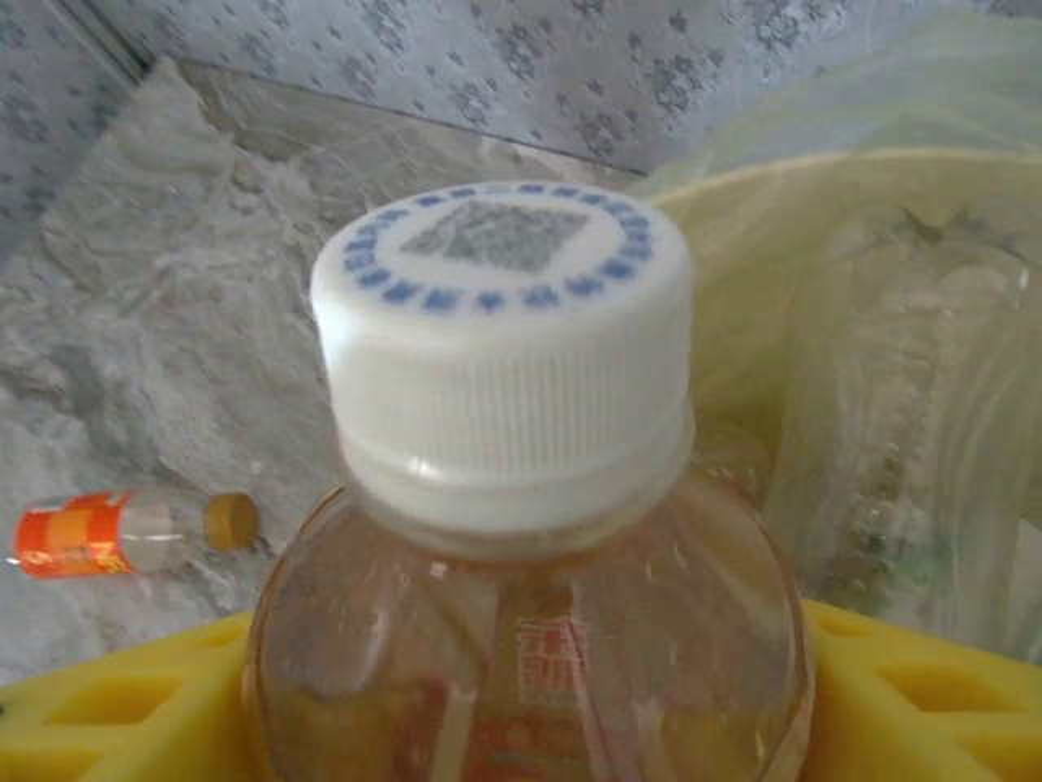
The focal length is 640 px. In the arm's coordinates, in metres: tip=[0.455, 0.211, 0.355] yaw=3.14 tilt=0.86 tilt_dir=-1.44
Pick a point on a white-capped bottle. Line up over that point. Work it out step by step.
White-capped bottle: pixel (521, 538)
Where the gripper would land: (530, 632)
Offset right in the image ≈ 0.005 m
Offset up in the image ≈ 0.008 m
Image right, in the arm's axes = (cos(yaw), sin(yaw)) = (cos(3.14), sin(3.14)) = (-1.000, 0.002)
Image up, in the arm's axes = (-sin(yaw), cos(yaw)) = (-0.002, -1.000)
Move = offset right × image right + offset up × image up = 0.005 × (-1.000, 0.002) + 0.008 × (-0.002, -1.000) = (-0.005, -0.008) m
Target = tip + move = (0.455, 0.211) + (-0.005, -0.008) = (0.450, 0.203) m
Length of the move = √((-0.005)² + (-0.008)²) = 0.009 m
Lined up already (within 0.02 m)? 0.009 < 0.02, so yes
